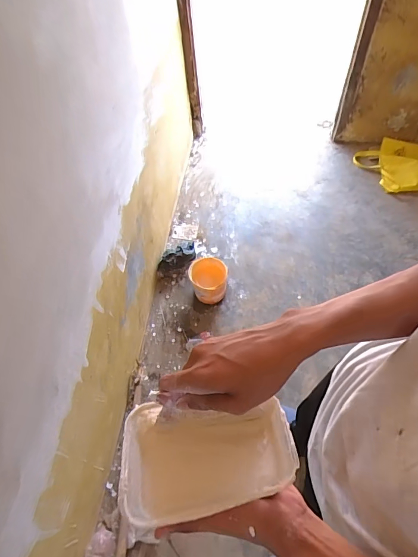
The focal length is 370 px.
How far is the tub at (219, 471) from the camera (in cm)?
37.5
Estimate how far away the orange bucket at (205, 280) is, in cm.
161.0
